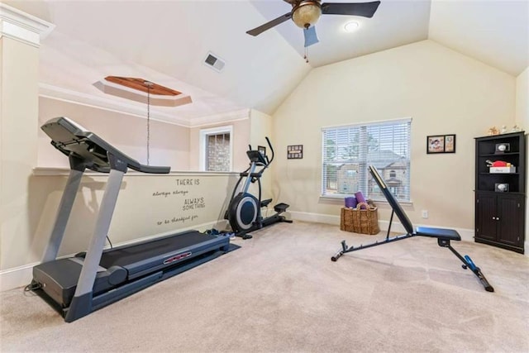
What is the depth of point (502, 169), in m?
3.204
